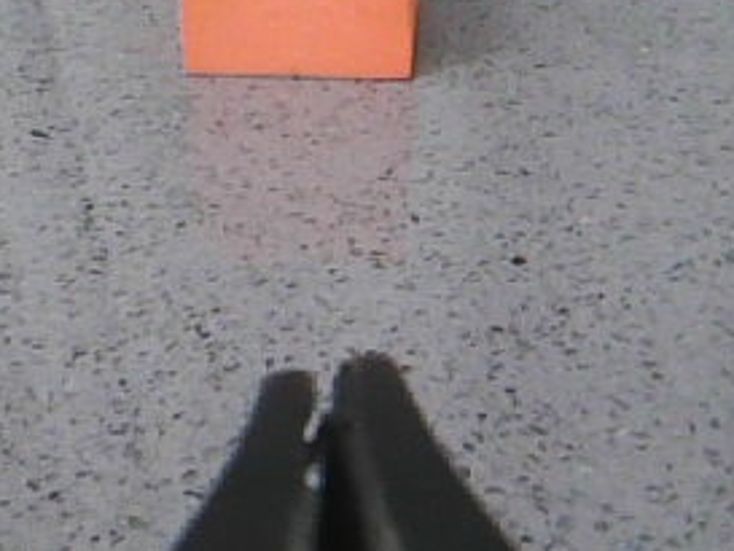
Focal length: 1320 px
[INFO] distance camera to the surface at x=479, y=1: 0.396 meters
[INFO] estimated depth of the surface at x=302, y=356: 0.255 meters
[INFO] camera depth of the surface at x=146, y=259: 0.282 meters
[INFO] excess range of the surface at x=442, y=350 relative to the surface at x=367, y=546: 0.169 meters
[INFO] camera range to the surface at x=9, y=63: 0.361 meters
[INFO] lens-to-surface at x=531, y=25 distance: 0.381 meters
